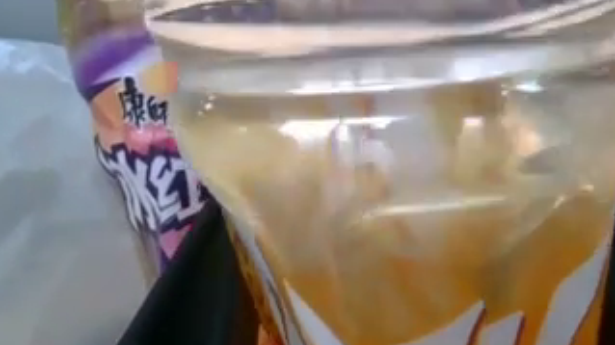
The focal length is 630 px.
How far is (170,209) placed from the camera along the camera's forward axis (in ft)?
0.55

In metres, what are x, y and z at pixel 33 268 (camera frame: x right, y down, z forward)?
(-0.096, 0.034, 0.229)

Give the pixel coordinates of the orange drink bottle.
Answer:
(401, 234)

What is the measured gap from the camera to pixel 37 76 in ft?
0.64

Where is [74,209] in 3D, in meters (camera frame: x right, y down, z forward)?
(-0.083, 0.013, 0.232)

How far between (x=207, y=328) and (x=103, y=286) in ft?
0.55

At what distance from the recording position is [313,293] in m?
0.08

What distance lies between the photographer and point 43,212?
0.23 metres

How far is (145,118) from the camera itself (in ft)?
0.52

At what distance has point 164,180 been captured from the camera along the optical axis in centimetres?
16.3

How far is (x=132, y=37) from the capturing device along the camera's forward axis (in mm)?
152

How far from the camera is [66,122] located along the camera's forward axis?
210 millimetres
